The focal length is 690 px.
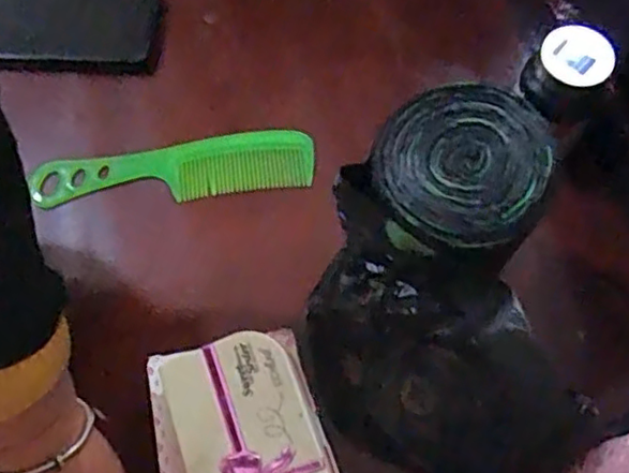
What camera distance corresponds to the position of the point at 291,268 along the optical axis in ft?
1.671

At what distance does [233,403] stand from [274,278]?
13.7cm

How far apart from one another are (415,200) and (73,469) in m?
0.263

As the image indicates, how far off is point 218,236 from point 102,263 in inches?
3.36

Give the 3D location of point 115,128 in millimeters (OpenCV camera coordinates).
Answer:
(-165, -90, 578)

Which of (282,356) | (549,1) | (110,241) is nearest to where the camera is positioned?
(282,356)

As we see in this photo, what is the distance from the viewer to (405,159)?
1.193ft

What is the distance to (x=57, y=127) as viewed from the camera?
56.9 centimetres

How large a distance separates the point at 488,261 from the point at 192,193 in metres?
0.248

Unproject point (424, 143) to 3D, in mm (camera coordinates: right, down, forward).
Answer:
(59, -50, 369)

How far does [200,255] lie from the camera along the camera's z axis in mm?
512

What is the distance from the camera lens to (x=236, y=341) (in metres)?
0.395

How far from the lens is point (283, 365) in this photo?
38.6 centimetres

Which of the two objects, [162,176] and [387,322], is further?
[162,176]

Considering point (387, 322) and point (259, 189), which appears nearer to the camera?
point (387, 322)

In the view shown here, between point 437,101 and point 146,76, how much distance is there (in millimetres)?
287

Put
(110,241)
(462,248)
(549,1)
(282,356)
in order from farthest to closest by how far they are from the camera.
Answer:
(549,1)
(110,241)
(282,356)
(462,248)

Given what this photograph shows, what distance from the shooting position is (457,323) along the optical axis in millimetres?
381

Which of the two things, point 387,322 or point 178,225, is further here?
point 178,225

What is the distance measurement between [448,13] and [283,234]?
274 mm

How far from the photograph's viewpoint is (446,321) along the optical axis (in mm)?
384

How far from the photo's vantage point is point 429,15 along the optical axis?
0.637m

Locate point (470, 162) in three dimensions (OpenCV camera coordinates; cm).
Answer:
(8.2, -3.9, 36.5)
